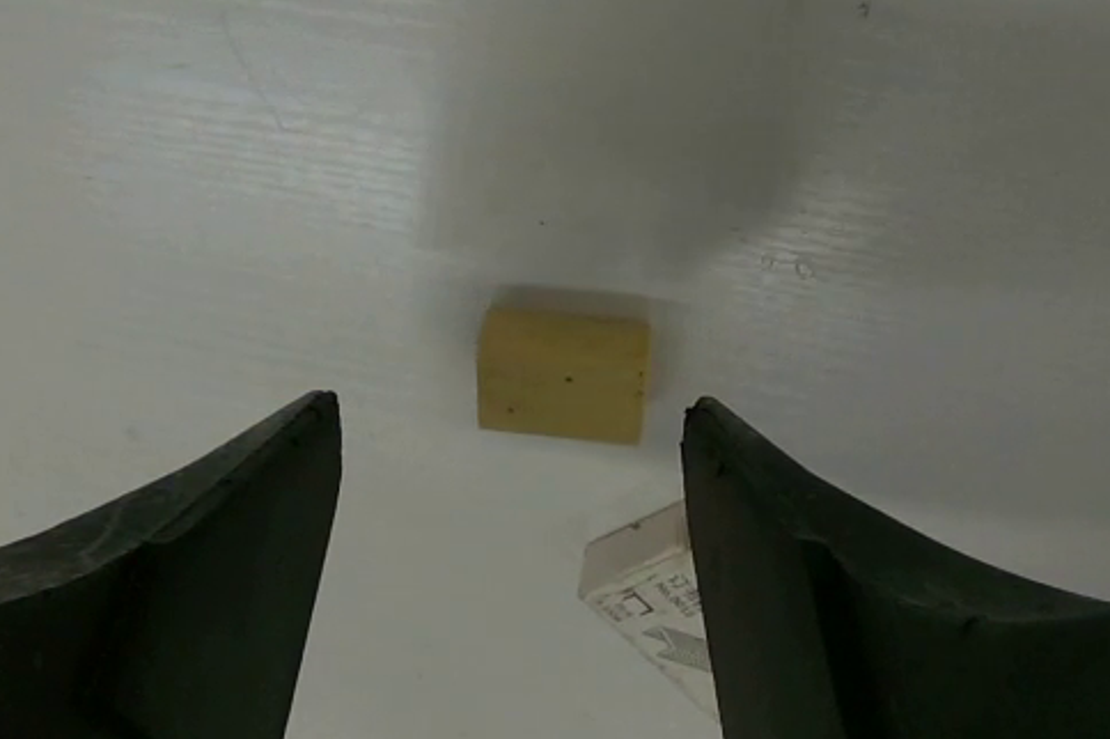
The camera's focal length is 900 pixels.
Is the beige eraser at pixel column 569, row 370 nearer to the camera than the white printed eraser at pixel column 650, row 602, or the other way round?
beige eraser
How broad is the beige eraser at pixel column 569, row 370? Measure in millimetres. Leave out the unit.
32
